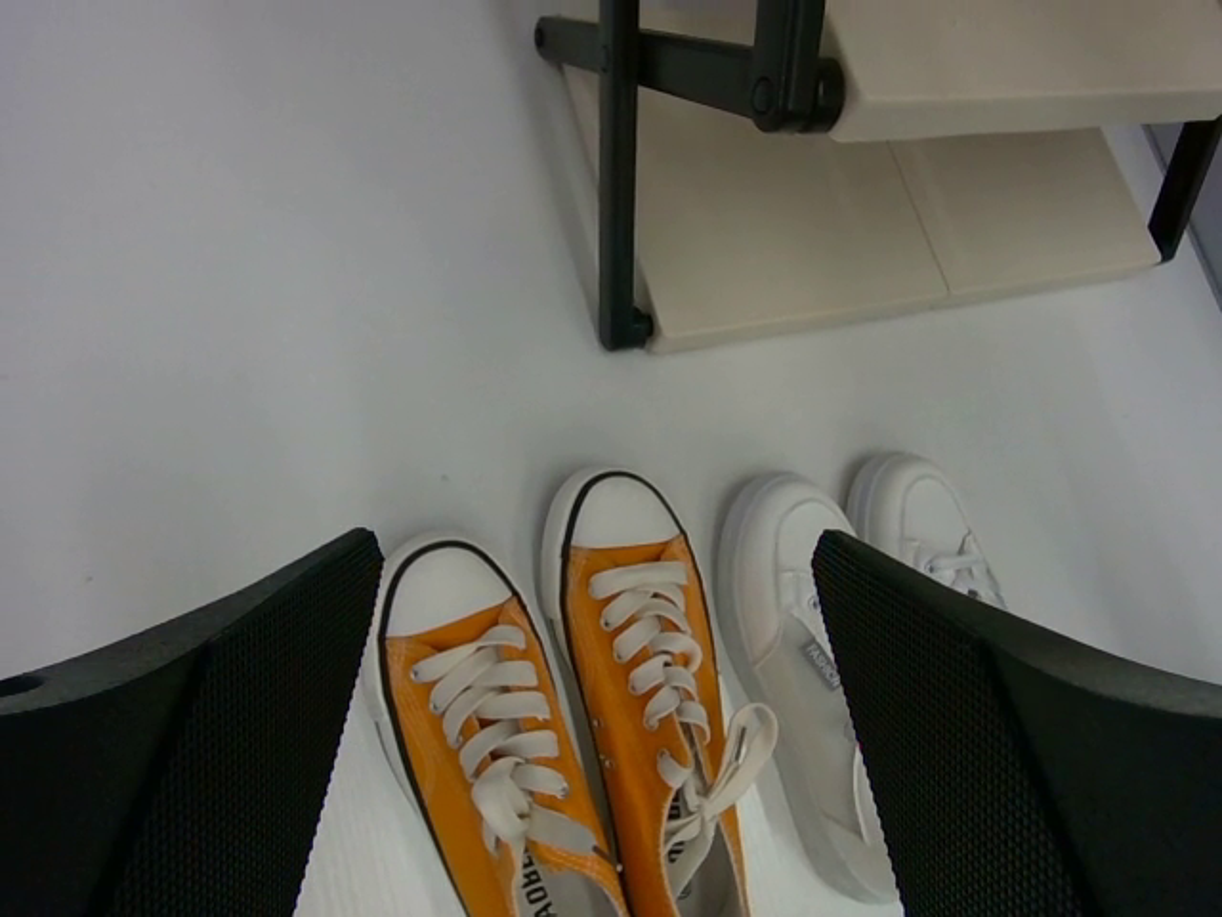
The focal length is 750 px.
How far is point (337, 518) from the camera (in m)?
0.40
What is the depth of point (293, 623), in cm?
11.2
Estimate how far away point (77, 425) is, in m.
0.37
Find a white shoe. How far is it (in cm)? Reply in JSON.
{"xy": [770, 612], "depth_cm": 41.0}
